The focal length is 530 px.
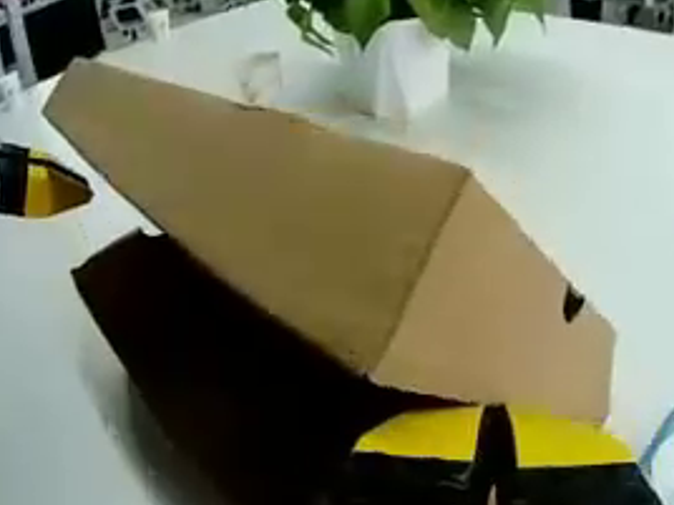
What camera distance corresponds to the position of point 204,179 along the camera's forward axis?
136mm

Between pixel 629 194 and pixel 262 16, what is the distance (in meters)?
1.264

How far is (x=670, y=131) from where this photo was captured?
498 mm

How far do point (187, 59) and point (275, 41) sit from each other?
21.5cm

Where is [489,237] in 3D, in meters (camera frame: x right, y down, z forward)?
(0.028, -0.003, 0.097)

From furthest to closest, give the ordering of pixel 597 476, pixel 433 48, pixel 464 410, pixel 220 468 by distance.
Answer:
pixel 433 48, pixel 220 468, pixel 464 410, pixel 597 476

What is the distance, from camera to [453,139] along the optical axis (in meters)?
0.573

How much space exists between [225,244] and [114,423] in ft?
0.937

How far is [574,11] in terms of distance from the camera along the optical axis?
309.1 centimetres

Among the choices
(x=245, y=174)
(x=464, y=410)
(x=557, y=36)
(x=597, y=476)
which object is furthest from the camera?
(x=557, y=36)

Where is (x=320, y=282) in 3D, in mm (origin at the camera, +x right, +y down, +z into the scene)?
(-3, 6, 99)

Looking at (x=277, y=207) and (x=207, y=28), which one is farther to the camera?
(x=207, y=28)

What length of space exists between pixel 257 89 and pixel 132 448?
513 millimetres

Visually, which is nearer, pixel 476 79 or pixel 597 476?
pixel 597 476

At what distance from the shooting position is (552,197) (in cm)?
44.9

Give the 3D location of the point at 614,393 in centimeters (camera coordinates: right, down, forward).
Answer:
(15.5, 8.9, 27.4)

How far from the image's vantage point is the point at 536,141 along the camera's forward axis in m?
0.535

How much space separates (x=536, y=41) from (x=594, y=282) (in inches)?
25.87

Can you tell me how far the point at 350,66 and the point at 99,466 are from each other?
20.98 inches

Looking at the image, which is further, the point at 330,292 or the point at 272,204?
the point at 272,204

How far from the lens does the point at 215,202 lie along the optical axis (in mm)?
129

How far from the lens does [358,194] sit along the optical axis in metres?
0.104

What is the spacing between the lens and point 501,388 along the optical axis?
0.362ft
